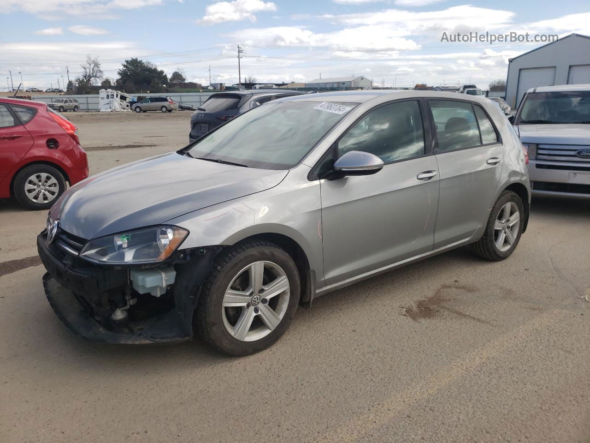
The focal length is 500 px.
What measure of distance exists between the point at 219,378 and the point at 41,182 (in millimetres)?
5393

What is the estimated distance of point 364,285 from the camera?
4508 mm

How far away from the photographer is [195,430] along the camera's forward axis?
2582mm

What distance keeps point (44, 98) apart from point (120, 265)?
6636 cm

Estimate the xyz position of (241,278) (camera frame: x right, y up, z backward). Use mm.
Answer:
(-339, -356, -3184)

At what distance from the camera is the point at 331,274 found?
361 cm

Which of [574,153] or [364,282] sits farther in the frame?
[574,153]

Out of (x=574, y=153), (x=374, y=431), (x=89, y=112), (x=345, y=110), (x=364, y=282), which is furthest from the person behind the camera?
(x=89, y=112)

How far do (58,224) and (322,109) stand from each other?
6.98ft

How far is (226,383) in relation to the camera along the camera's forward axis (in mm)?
2992

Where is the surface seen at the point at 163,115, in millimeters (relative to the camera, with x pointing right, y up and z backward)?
(-11521, 9302, -44156)

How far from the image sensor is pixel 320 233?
135 inches

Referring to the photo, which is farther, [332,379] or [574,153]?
[574,153]

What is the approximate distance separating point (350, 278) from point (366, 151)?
0.96 meters

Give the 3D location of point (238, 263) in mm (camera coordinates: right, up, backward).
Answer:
(-338, -252, -3041)

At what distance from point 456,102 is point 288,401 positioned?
3.16 m

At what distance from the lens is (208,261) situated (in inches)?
116

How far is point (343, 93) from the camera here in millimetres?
4348

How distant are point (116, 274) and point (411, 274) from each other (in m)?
2.88

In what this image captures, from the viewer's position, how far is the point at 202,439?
2.52 meters

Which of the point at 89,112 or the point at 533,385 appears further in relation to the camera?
the point at 89,112

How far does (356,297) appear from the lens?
425cm

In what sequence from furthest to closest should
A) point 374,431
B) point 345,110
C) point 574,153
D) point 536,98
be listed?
point 536,98
point 574,153
point 345,110
point 374,431
